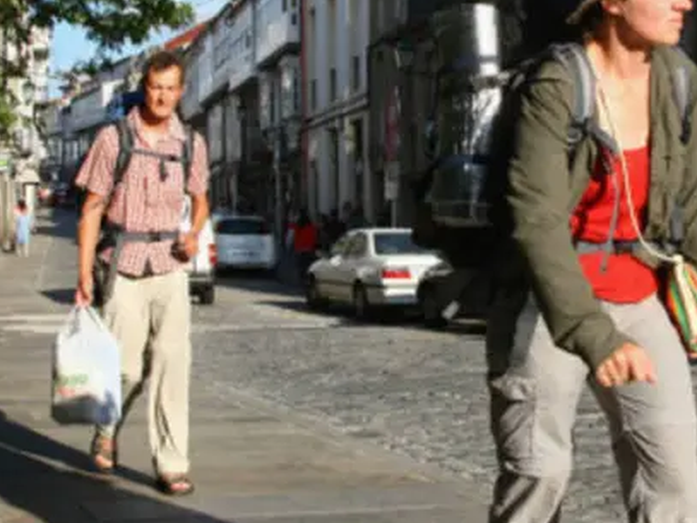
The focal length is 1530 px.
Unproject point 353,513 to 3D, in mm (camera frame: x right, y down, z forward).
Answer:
(23, 1058, 6460)

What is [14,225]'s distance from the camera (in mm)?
51052

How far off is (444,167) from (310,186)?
4935 centimetres

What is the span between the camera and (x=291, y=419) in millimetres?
9997

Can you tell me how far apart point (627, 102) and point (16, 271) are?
1398 inches

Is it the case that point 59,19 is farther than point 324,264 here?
No

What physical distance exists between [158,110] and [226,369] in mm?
7772

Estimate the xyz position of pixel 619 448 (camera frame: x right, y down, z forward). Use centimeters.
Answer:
(64, 44, 359)

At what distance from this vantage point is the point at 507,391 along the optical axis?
357 centimetres

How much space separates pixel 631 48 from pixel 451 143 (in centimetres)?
50

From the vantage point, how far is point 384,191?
41.6 metres

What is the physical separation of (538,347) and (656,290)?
0.33 meters

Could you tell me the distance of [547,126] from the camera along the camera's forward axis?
3.37 metres

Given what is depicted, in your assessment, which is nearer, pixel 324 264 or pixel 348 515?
pixel 348 515

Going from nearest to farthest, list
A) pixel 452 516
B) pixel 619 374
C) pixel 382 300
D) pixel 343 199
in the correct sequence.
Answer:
pixel 619 374, pixel 452 516, pixel 382 300, pixel 343 199

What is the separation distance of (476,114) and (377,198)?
39581 mm

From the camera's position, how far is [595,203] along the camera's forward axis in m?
3.50

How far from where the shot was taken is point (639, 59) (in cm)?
355

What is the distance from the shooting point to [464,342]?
1772 centimetres

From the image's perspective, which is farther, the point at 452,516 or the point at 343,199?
the point at 343,199

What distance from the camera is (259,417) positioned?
396 inches

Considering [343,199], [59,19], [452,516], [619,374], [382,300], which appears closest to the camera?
[619,374]

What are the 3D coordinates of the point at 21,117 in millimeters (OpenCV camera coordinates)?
(-2978, -1316, 14139)
